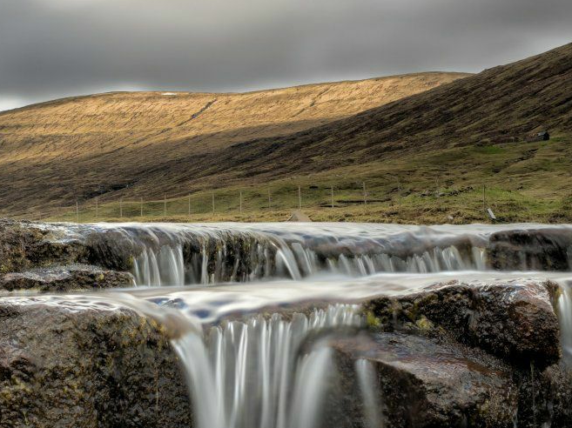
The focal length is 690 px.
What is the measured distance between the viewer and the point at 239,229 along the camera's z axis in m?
15.4

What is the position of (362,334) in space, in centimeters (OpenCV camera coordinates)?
(76, 124, 696)

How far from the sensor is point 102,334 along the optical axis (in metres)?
5.56

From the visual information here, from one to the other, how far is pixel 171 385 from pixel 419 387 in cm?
221

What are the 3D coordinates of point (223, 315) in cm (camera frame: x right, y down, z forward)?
(-67, 108, 715)

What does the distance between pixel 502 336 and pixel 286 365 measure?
6.96 ft

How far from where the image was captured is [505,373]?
6.53m

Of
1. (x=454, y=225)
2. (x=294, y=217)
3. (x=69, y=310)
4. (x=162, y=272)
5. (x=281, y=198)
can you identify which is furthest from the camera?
(x=281, y=198)

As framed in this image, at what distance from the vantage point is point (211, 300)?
775 cm

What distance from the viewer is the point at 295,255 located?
14.6m

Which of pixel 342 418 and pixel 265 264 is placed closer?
pixel 342 418

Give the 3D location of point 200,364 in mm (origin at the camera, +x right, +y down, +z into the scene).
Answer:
(-834, 1466, 6537)

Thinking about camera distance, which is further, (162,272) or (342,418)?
(162,272)

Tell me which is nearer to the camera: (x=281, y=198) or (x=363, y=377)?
(x=363, y=377)

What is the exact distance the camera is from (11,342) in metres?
5.20

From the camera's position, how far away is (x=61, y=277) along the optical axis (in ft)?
26.2

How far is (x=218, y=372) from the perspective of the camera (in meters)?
6.71

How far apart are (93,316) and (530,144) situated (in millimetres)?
66512

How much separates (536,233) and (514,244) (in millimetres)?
591

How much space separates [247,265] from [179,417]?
7.84m

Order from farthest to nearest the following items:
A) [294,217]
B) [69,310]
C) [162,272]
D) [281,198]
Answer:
[281,198], [294,217], [162,272], [69,310]

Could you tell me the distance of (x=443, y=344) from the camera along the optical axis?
266 inches

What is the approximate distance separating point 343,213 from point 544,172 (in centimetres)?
2173
